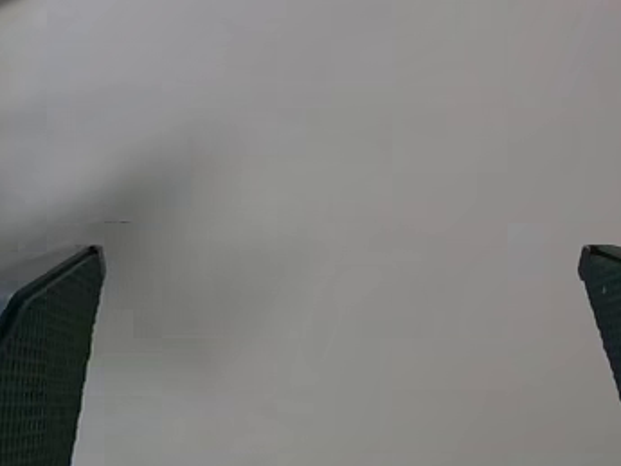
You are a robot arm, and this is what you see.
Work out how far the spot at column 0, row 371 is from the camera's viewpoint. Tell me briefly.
Looks like 6.7 centimeters.

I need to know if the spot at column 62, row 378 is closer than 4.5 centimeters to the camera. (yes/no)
No

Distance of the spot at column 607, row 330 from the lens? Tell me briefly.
The camera is 10.1 centimeters from the spot at column 607, row 330.

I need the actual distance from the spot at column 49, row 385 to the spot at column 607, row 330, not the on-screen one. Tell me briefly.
Somewhere around 7.4 centimeters.

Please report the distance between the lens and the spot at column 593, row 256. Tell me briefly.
The camera is 10.5 centimeters from the spot at column 593, row 256.

